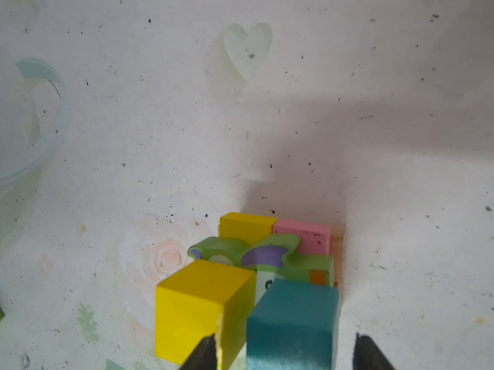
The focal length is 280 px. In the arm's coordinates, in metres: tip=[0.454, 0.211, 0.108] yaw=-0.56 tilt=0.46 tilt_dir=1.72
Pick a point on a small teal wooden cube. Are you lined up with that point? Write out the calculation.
Small teal wooden cube: pixel (291, 326)
Spot straight below the gripper: (282, 352)
Gap right in the image ~ 0.003 m
Gap up in the image ~ 0.010 m
Image right, in the arm's axes = (cos(yaw), sin(yaw)) = (cos(-0.56), sin(-0.56)) = (0.847, -0.531)
Image up, in the arm's axes = (-sin(yaw), cos(yaw)) = (0.531, 0.847)
Move = gap right * image right + gap up * image up = 0.003 * (0.847, -0.531) + 0.010 * (0.531, 0.847) = (0.008, 0.007) m
Target = tip + move = (0.454, 0.211) + (0.008, 0.007) = (0.462, 0.218) m
Length of the move = sqrt(0.008**2 + 0.007**2) = 0.011 m
Lined up (within 0.02 m)? 0.011 < 0.02, so yes
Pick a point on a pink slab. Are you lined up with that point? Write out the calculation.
Pink slab: pixel (316, 233)
Spot straight below the gripper: (282, 352)
Gap right in the image ~ 0.002 m
Gap up in the image ~ 0.027 m
Image right, in the arm's axes = (cos(yaw), sin(yaw)) = (cos(-0.56), sin(-0.56)) = (0.847, -0.531)
Image up, in the arm's axes = (-sin(yaw), cos(yaw)) = (0.531, 0.847)
Move = gap right * image right + gap up * image up = 0.002 * (0.847, -0.531) + 0.027 * (0.531, 0.847) = (0.016, 0.022) m
Target = tip + move = (0.454, 0.211) + (0.016, 0.022) = (0.470, 0.233) m
Length of the move = sqrt(0.016**2 + 0.022**2) = 0.027 m
Lined up (within 0.02 m)? 0.027 >= 0.02, so no
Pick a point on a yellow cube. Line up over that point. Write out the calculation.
Yellow cube: pixel (250, 228)
Spot straight below the gripper: (282, 352)
Gap right in the image ~ -0.033 m
Gap up in the image ~ 0.026 m
Image right, in the arm's axes = (cos(yaw), sin(yaw)) = (cos(-0.56), sin(-0.56)) = (0.847, -0.531)
Image up, in the arm's axes = (-sin(yaw), cos(yaw)) = (0.531, 0.847)
Move = gap right * image right + gap up * image up = -0.033 * (0.847, -0.531) + 0.026 * (0.531, 0.847) = (-0.014, 0.040) m
Target = tip + move = (0.454, 0.211) + (-0.014, 0.040) = (0.440, 0.251) m
Length of the move = sqrt((-0.014)**2 + 0.040**2) = 0.042 m
Already lined up (within 0.02 m)? 0.042 >= 0.02, so no
